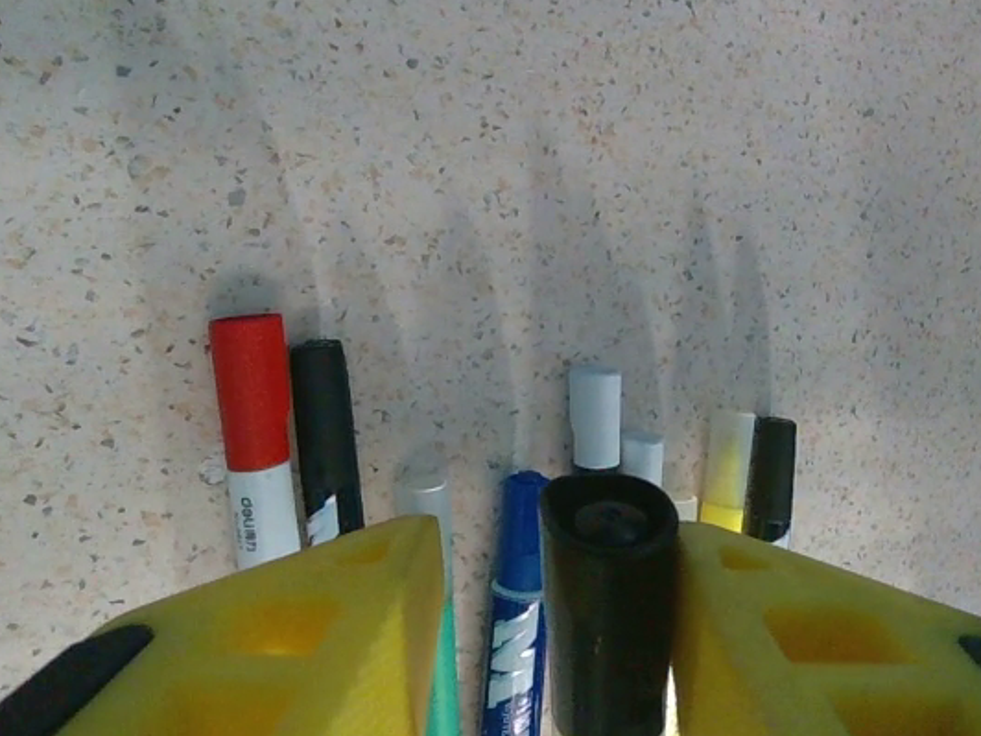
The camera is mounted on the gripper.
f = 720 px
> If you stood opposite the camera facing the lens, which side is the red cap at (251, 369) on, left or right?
Right.
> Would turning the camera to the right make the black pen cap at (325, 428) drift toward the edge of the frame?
Yes.
